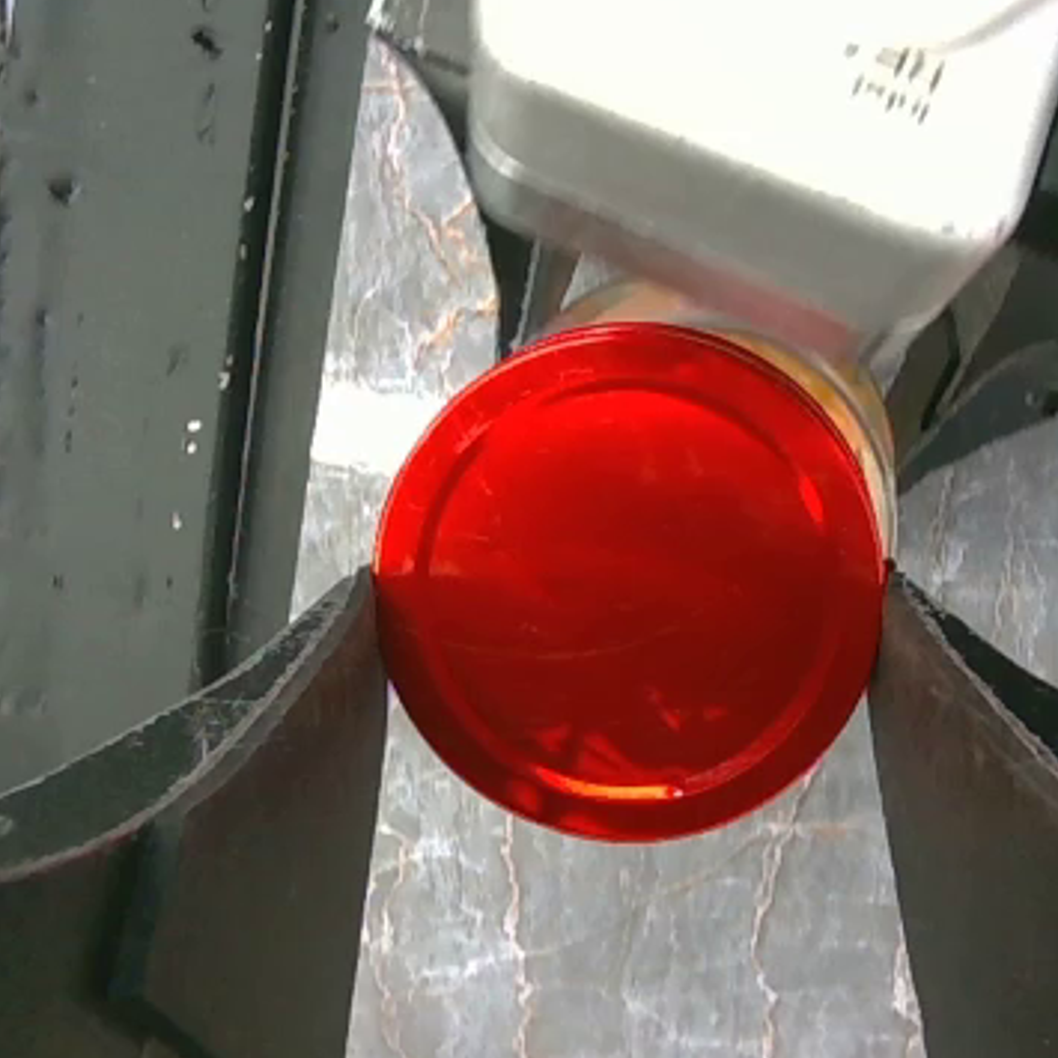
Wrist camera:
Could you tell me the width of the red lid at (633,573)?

Roughly 6 centimeters.

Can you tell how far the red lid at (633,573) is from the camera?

Roughly 14 centimeters.

